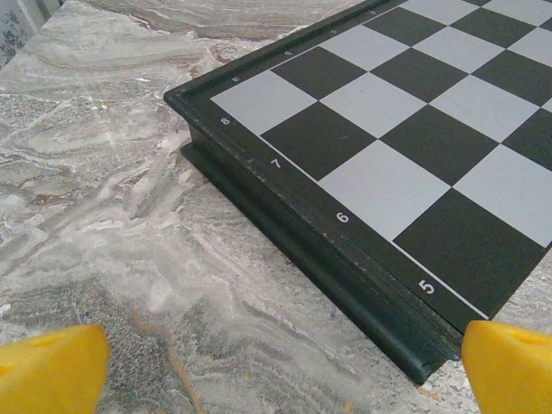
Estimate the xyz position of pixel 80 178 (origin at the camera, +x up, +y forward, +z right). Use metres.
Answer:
(0.017, 0.213, -0.118)

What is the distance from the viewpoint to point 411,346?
0.14 m

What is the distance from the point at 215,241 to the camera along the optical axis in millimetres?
183

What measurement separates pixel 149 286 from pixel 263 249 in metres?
0.06

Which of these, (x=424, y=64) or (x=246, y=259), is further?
(x=424, y=64)

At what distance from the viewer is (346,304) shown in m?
0.15

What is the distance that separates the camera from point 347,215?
0.14 metres

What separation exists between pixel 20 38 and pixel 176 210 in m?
0.33

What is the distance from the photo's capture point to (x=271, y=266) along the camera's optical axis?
0.17m

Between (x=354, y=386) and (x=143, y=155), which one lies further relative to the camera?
(x=143, y=155)

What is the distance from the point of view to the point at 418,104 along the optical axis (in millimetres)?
182

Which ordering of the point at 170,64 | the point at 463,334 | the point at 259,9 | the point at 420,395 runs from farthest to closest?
the point at 259,9 > the point at 170,64 > the point at 420,395 > the point at 463,334

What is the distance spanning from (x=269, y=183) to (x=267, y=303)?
0.06m

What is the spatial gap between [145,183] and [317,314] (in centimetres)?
12.4

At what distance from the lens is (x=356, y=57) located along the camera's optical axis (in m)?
0.21

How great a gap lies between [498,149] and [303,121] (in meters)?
0.09

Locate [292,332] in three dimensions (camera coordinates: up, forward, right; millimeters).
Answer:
(-54, 154, 7)

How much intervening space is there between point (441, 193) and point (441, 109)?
5.7cm

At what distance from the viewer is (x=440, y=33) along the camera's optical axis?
226mm

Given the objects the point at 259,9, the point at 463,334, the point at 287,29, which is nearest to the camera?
the point at 463,334

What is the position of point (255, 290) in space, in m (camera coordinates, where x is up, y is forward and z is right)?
(-0.039, 0.166, -0.010)

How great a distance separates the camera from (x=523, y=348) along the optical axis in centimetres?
7.2

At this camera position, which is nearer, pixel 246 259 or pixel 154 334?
pixel 154 334
